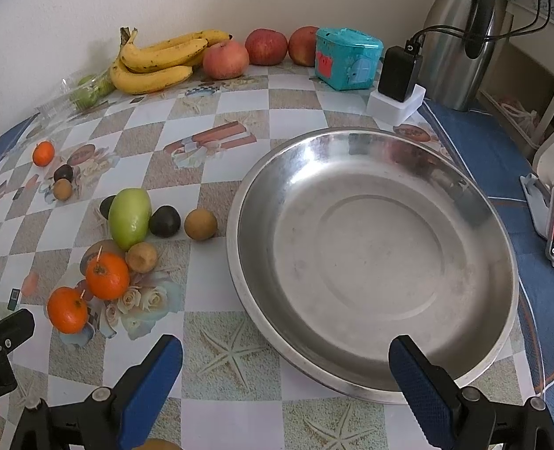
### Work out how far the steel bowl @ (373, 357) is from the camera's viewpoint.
15.5 centimetres

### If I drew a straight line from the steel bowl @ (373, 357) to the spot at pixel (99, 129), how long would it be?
44.2 centimetres

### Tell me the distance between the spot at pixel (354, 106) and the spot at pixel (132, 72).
37.2 centimetres

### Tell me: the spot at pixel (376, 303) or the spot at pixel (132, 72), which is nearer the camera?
The spot at pixel (376, 303)

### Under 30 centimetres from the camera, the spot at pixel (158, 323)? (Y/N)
Y

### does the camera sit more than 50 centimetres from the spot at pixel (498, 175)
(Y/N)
N

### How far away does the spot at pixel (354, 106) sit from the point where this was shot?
33.1 centimetres

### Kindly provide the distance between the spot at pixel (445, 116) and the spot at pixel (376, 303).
34.2 centimetres

